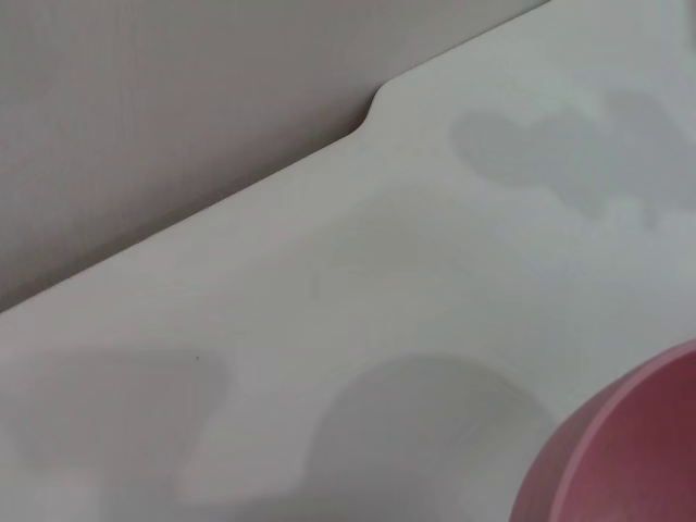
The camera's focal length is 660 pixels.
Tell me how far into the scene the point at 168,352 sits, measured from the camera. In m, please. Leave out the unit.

0.331

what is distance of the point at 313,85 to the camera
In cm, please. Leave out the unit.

41.2

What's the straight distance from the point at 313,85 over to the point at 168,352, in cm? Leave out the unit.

18.8

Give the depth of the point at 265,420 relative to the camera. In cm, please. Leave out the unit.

32.1

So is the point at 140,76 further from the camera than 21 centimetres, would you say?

yes

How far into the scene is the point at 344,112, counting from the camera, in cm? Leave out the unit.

46.1

